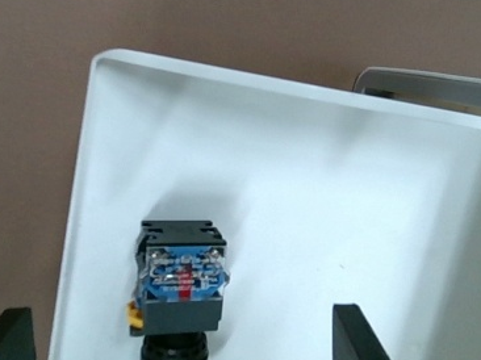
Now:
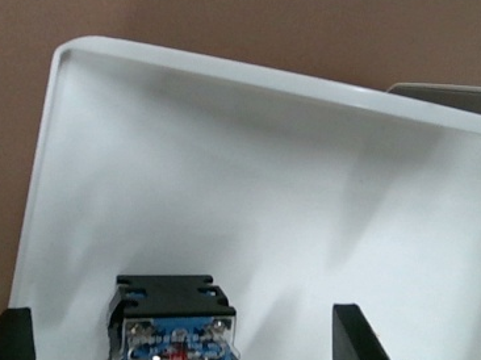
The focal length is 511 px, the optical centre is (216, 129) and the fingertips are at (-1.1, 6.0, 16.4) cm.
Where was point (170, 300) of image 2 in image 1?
[179, 235]
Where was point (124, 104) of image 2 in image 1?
[149, 98]
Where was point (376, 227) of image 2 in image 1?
[345, 181]
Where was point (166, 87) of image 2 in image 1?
[182, 86]
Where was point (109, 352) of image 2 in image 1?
[137, 272]
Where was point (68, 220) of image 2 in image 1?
[107, 181]
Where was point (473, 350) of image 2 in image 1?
[424, 270]
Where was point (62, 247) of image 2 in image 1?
[102, 204]
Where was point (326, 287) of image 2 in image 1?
[304, 222]
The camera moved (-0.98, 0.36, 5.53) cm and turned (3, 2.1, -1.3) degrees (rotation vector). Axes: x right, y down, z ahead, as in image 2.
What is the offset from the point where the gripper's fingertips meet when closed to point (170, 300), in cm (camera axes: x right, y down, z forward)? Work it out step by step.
Match in image 1: (179, 235)
Lens distortion: small
Without the rotation = (179, 235) rotated by (-3, -2.1, 1.3) degrees = (157, 263)
Disparity in y = 263 - 300 = -37 px
Pixels from centre = 263 - 129 = 134 px
Depth = (focal length × move down - pixels from centre × move ahead) / disparity = (511 × 0.36 - 134 × 5.53) / (-37) = (183.96 - 741.02) / (-37) = -557.06 / (-37) = 15.1 cm
Right of the camera = (x - centre x) × depth / focal length = (170 - 216) × 15.1 / 511 = -1.4 cm
Down from the camera = (y - centre y) × depth / focal length = (300 - 129) × 15.1 / 511 = 5.1 cm
From the fingertips = (right, down, depth) - fingertips = (-1.4, 5.1, 15.1) - (-1.1, 6.0, 16.4) = (-0.3, -0.9, -1.3) cm
Between the fingers? maybe
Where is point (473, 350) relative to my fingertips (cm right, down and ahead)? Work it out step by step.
Match in image 1: (424, 270)
Lens distortion: small
Without the rotation = (424, 270) rotated by (-3, -2.1, 1.3) degrees = (402, 302)
Disparity in x = 402 - 473 = -71 px
Pixels from centre = 402 - 216 = 186 px
Depth = (focal length × move right - pixels from centre × move ahead) / disparity = (511 × (-0.98) - 186 × 5.53) / (-71) = (-500.78 - 1028.58) / (-71) = -1529.36 / (-71) = 21.5 cm
Right of the camera ≈ 11.0 cm
Down from the camera ≈ 9.4 cm
From the fingertips = (right, down, depth) - fingertips = (11.0, 9.4, 21.5) - (-1.1, 6.0, 16.4) = (12.1, 3.4, 5.1) cm
Between the fingers? no
